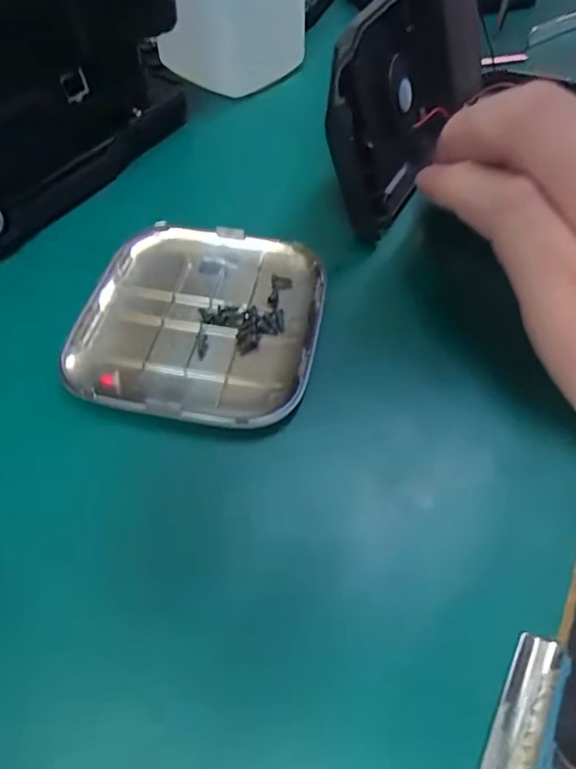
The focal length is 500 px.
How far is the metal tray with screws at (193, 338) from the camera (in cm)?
15.2
